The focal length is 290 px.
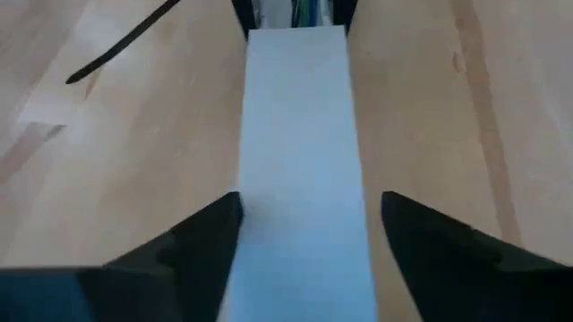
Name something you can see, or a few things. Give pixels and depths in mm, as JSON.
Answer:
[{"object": "ziptie", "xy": [117, 45], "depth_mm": 229}, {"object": "flat white cover", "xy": [300, 134], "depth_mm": 123}]

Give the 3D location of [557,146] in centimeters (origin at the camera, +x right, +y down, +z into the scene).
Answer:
(16.1, -0.9, 17.0)

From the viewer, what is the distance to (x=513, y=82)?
0.19 m

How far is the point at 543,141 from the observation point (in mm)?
172

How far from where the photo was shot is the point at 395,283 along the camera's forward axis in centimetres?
14.2

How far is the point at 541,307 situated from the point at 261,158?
0.301 ft

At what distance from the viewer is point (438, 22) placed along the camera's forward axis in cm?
22.1

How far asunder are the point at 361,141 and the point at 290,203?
8.7cm

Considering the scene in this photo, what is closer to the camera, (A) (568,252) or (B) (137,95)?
(A) (568,252)

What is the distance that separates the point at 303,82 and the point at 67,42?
0.714 feet

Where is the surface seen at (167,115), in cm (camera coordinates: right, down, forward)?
(-8.0, -3.1, 19.6)

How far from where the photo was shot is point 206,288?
75mm

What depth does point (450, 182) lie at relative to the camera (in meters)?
0.16

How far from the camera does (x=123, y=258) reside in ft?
0.20

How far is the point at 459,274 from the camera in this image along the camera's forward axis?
65mm

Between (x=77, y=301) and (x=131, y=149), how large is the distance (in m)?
0.17

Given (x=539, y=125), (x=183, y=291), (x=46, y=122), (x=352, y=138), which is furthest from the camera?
(x=46, y=122)

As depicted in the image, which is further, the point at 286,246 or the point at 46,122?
the point at 46,122
